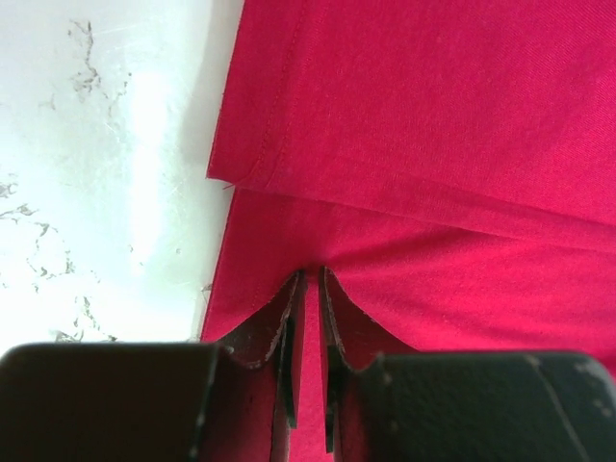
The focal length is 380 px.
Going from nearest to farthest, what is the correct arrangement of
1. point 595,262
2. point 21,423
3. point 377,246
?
point 21,423, point 377,246, point 595,262

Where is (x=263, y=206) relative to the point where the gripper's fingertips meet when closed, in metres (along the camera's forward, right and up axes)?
(-0.011, -0.017, 0.028)

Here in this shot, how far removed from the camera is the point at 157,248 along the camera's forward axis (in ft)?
0.443

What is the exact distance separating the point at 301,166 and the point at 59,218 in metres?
0.083

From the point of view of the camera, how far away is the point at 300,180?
0.444ft

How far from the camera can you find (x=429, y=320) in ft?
0.584

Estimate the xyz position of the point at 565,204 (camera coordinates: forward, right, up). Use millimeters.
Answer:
(163, 110, 12)

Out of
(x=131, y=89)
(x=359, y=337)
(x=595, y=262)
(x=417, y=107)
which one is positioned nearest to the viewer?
(x=359, y=337)

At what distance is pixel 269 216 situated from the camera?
5.51 inches

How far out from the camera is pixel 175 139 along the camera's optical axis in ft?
0.396

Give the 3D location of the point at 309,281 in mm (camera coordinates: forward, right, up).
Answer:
(156, -2, -20)

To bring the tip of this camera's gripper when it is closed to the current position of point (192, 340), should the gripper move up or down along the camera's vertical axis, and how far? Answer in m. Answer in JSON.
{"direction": "down", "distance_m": 0.026}

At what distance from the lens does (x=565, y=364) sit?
3.3cm

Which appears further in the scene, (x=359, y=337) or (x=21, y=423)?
(x=359, y=337)

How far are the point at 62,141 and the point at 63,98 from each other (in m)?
0.013

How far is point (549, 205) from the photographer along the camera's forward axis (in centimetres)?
16.2

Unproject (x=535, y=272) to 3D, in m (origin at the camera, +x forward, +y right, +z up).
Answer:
(0.178, 0.106, -0.019)

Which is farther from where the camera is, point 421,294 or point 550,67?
point 421,294

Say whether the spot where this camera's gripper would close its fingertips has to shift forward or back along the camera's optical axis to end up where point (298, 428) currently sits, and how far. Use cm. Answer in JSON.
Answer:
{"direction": "forward", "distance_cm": 4.2}

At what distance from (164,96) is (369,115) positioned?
0.220ft

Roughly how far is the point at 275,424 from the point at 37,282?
0.360ft

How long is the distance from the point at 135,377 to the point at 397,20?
0.125 meters

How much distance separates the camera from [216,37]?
11.1 cm

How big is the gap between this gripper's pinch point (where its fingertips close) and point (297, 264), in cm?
0.8

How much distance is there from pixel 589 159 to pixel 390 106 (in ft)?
0.299

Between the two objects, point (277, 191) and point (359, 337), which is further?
point (277, 191)

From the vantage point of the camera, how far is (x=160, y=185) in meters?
0.126
